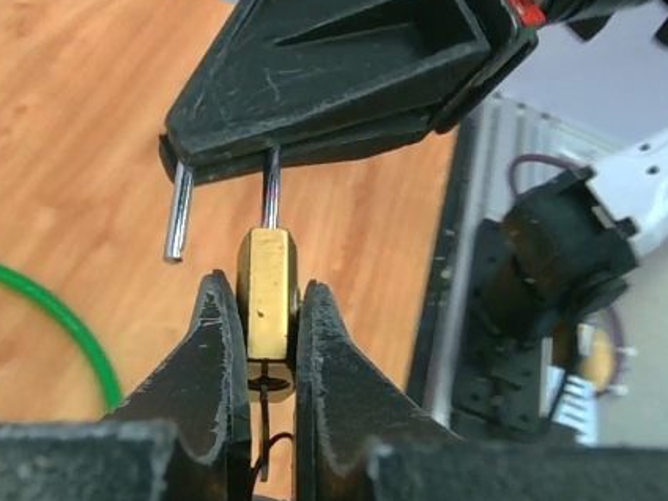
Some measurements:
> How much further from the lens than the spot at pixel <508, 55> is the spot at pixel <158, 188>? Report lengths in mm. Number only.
369
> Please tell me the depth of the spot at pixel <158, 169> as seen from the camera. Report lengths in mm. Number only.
555
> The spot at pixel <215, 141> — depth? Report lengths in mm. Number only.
149
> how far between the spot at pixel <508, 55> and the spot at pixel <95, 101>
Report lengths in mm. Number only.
483
